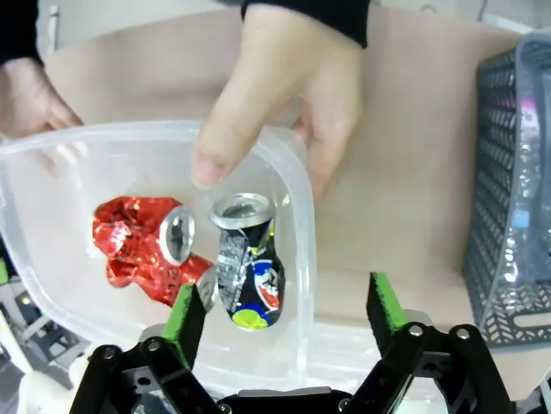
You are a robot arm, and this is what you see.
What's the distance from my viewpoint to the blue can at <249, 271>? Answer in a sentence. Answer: The depth is 0.231 m.
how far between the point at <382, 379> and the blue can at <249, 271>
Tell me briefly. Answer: Just about 0.163 m.
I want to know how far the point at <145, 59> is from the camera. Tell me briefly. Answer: Approximately 0.365 m.
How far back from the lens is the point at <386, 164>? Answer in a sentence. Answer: It's about 0.338 m away.
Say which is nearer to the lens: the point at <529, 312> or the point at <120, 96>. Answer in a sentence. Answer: The point at <529, 312> is nearer.
